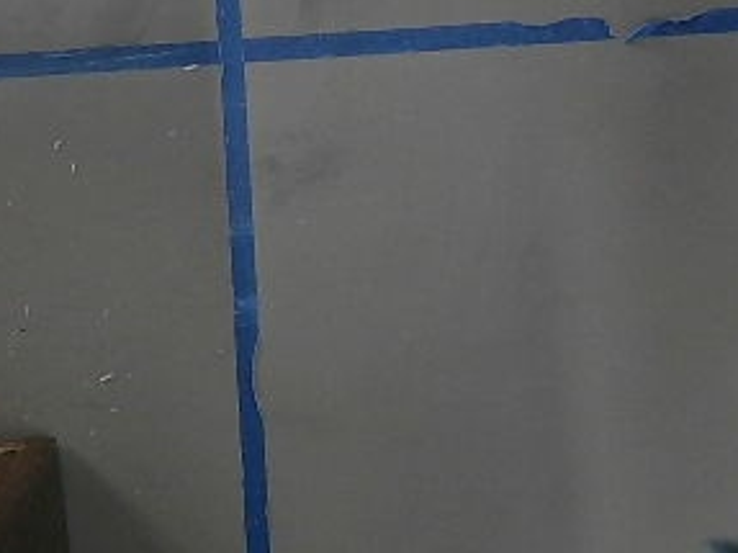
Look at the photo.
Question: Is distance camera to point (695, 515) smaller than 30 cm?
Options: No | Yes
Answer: No

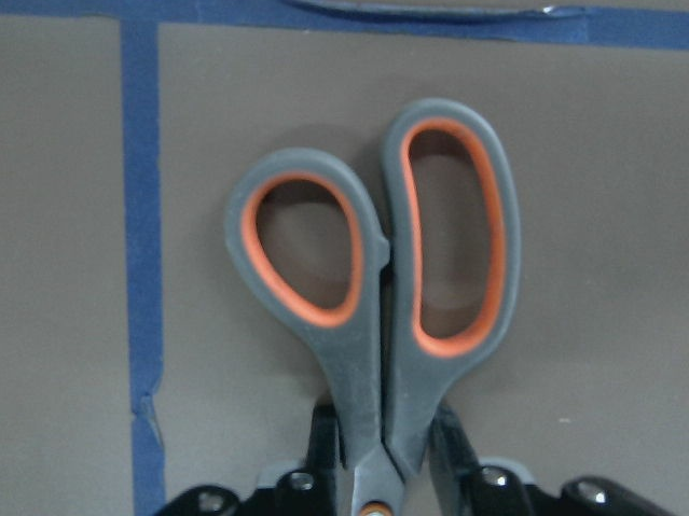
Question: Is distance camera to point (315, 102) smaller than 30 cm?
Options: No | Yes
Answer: Yes

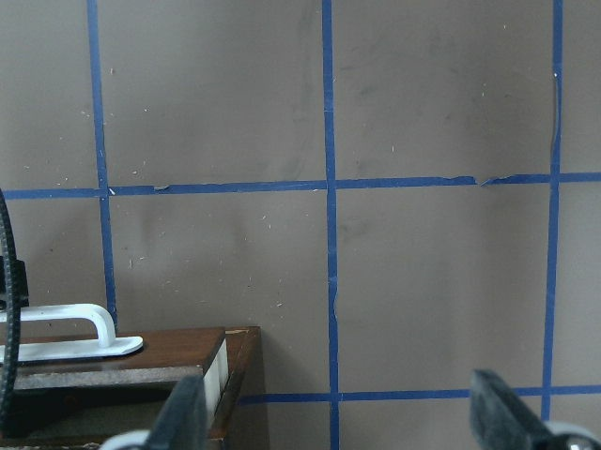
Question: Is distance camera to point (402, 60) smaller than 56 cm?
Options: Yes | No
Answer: Yes

